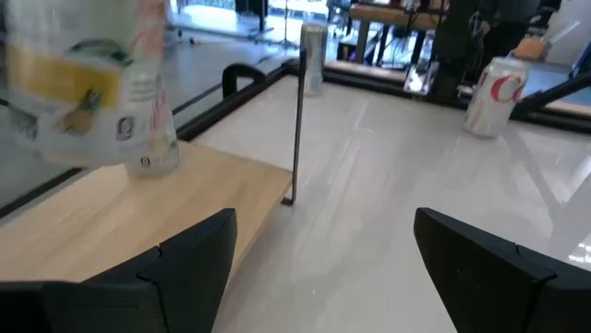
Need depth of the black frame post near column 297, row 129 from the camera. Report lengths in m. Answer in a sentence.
It's 0.304 m away.
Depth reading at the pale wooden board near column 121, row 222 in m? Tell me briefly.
Depth: 0.259 m.
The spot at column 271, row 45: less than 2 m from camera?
No.
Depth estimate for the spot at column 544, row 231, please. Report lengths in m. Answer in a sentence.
That's 0.353 m.
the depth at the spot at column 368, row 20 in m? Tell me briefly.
About 1.887 m.
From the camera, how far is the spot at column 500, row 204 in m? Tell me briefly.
About 0.391 m.
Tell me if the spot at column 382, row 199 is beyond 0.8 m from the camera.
No.
